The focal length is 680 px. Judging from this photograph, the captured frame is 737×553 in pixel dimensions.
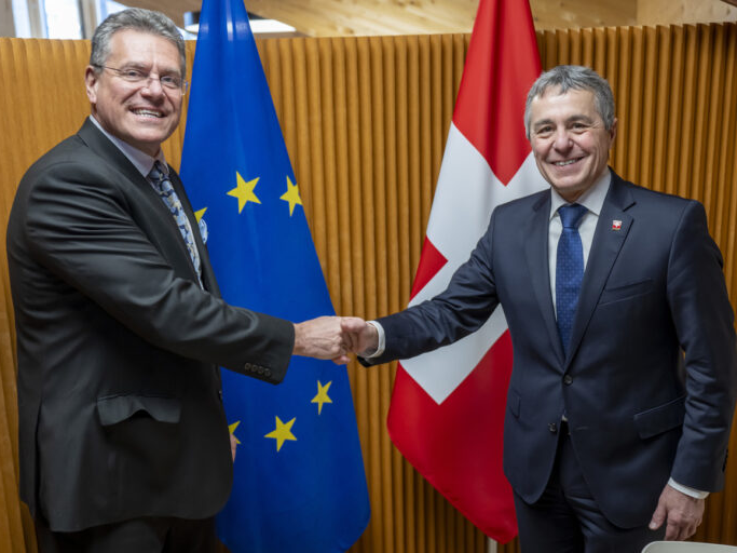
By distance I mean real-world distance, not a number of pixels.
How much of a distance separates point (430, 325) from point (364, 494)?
2.57ft

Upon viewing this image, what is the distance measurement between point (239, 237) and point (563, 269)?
105 cm

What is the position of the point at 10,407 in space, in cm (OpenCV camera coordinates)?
(-119, 43, 224)

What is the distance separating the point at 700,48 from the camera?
2622 mm

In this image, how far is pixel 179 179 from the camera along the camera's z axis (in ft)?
6.64

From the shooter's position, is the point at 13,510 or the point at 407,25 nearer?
the point at 13,510

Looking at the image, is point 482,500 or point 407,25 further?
point 407,25

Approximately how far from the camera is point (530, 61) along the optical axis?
2.32m

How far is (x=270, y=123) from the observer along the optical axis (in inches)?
89.6

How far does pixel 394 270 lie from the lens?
2737 mm

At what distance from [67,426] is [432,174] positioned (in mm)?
1665

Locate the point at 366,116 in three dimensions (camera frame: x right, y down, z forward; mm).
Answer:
(-8, -620, 2621)

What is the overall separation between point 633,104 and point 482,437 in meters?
1.42

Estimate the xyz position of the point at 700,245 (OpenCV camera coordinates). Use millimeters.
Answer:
(836, -77, 1708)

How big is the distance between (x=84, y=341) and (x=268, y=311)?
772 mm

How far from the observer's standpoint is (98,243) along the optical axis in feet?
5.08

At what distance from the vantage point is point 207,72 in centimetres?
221

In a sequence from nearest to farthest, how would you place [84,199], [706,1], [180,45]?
[84,199] → [180,45] → [706,1]

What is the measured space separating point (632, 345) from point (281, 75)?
1596 mm

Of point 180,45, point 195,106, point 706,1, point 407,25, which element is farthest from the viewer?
point 407,25

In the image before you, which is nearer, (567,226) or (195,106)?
(567,226)

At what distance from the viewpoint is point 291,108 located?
2.58m

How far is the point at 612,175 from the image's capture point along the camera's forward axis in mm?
1877
